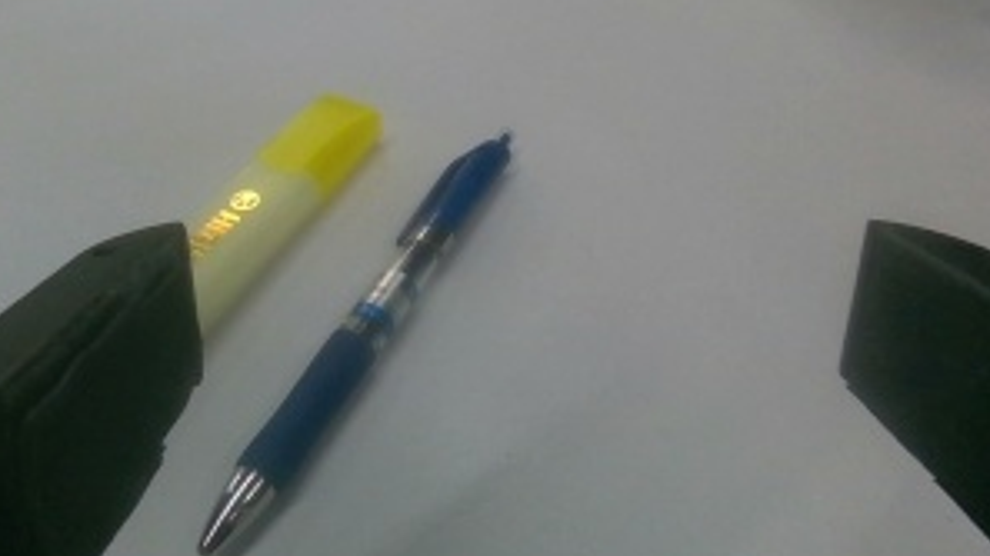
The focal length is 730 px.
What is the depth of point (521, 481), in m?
0.16
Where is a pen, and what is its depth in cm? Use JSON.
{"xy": [275, 454], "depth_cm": 14.9}
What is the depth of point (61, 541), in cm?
6.5
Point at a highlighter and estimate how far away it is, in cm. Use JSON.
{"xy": [311, 158], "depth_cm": 21.1}
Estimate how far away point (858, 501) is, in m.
0.16
